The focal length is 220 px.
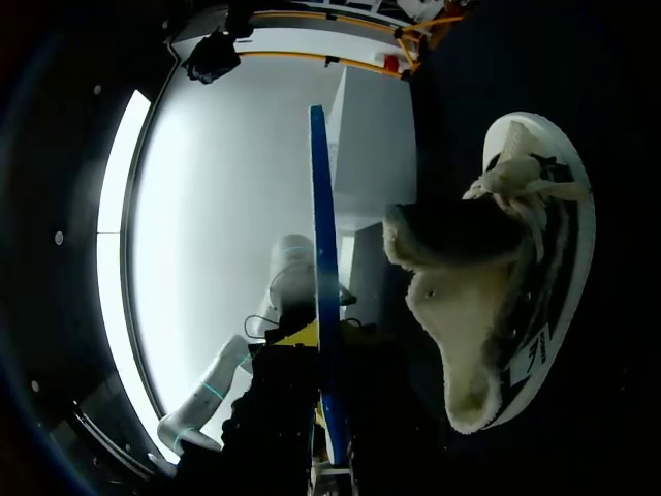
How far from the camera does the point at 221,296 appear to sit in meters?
1.46

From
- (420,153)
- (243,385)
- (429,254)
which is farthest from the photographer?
(243,385)

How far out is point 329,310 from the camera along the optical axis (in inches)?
3.27

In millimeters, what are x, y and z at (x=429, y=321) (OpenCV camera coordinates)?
(68, 53, 137)

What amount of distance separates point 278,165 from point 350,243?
770 mm

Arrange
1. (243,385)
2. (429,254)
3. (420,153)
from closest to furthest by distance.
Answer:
(429,254) < (420,153) < (243,385)

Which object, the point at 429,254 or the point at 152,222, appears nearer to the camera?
the point at 429,254

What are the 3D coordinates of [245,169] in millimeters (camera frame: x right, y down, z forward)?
(-641, -562, 1459)

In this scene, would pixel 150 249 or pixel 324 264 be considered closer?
pixel 324 264

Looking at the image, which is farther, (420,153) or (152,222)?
(152,222)

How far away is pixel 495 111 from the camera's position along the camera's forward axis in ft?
0.50

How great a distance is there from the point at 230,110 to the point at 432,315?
1964 mm

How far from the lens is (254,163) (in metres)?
1.47

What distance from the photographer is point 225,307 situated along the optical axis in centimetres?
146.3

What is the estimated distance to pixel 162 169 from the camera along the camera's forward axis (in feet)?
4.45

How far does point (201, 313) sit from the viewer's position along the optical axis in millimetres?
1426

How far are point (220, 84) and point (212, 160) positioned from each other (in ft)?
2.69

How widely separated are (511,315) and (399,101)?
41.8cm

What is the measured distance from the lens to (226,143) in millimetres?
1427

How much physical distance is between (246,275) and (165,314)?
853 mm

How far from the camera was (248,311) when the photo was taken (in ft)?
4.91

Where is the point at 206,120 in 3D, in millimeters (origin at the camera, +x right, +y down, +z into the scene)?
(-1061, -1058, 1391)

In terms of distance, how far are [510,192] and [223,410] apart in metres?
2.13
